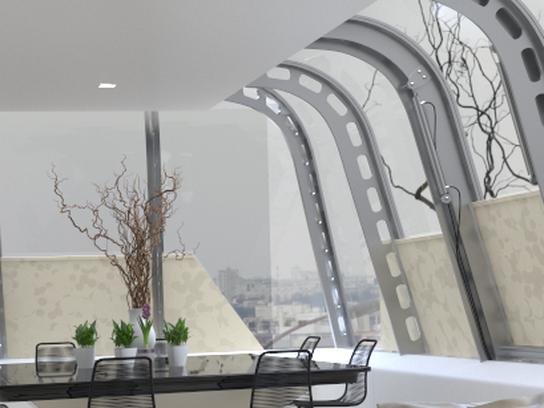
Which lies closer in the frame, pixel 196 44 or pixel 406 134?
pixel 196 44

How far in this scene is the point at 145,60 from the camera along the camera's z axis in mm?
8305

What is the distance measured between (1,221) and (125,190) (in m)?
1.22

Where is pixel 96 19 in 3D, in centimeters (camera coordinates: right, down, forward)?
(-102, -108, 713)

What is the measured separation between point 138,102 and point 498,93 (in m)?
3.28

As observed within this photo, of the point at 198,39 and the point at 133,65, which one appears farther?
the point at 133,65

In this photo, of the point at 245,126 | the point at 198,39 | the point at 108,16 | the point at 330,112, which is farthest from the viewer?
the point at 245,126

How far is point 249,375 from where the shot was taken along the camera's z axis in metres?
7.64

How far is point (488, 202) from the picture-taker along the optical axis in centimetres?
844

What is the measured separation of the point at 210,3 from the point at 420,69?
2.42 metres

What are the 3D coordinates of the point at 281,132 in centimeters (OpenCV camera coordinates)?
(10, -68, 1139)

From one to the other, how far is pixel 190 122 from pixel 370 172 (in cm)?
203

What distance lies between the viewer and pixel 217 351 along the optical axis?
12.1 meters

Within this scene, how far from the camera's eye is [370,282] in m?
11.2

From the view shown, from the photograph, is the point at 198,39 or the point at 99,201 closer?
the point at 198,39

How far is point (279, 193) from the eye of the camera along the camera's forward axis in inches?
467

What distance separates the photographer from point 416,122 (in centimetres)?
877

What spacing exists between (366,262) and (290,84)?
6.68 feet

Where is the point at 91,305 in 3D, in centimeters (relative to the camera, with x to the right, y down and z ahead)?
(-178, 101, 1189)

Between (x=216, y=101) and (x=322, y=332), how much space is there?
3236 millimetres

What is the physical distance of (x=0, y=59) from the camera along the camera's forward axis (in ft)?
27.0

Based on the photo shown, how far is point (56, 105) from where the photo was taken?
1010 centimetres

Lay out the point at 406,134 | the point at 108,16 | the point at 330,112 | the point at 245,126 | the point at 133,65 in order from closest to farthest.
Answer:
1. the point at 108,16
2. the point at 133,65
3. the point at 406,134
4. the point at 330,112
5. the point at 245,126
